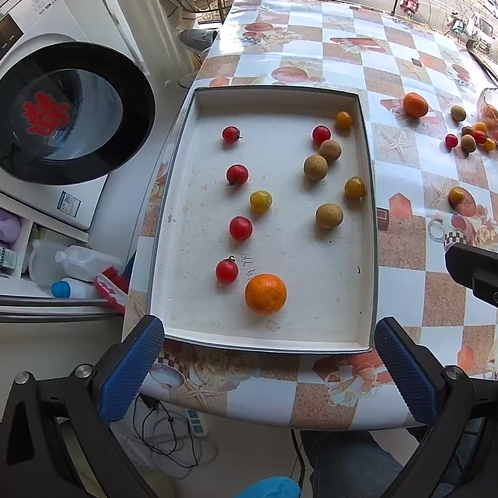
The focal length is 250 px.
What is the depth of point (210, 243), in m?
0.26
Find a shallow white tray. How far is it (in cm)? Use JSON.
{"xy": [327, 270], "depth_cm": 24.8}
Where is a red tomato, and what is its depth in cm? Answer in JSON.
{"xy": [241, 228], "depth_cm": 24.0}
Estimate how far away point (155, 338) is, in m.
0.10
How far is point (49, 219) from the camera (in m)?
0.64
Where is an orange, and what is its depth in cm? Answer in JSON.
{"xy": [266, 294], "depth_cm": 21.2}
